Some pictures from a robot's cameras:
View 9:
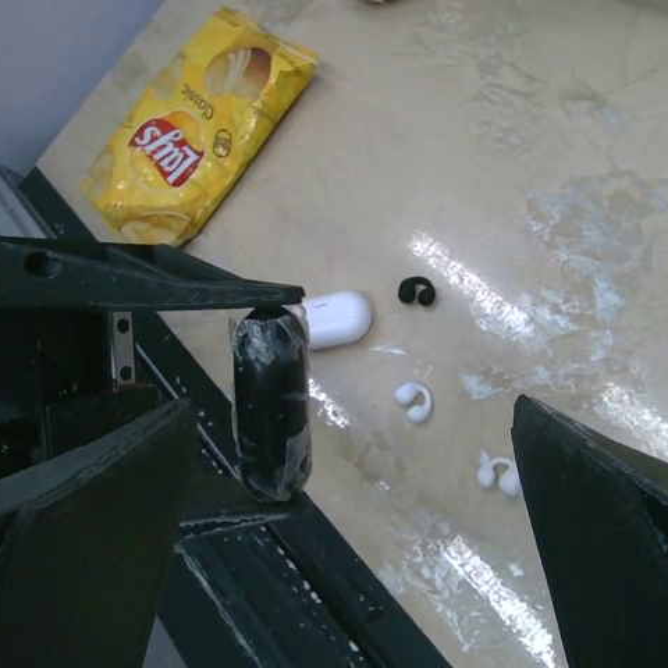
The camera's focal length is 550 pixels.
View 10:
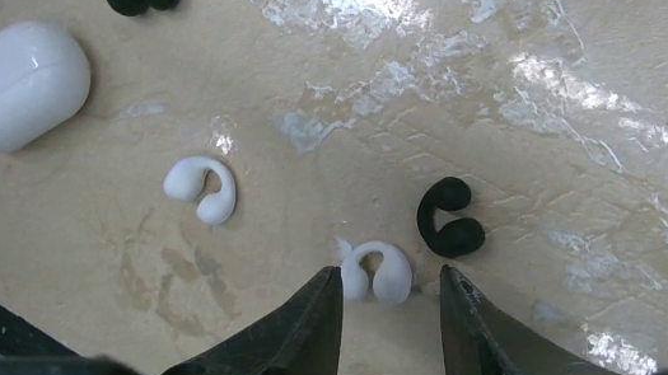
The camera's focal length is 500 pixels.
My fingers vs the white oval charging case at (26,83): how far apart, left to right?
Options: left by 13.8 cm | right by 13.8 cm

left by 13.8 cm

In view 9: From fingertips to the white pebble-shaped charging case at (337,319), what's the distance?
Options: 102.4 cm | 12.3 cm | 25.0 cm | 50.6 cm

25.0 cm

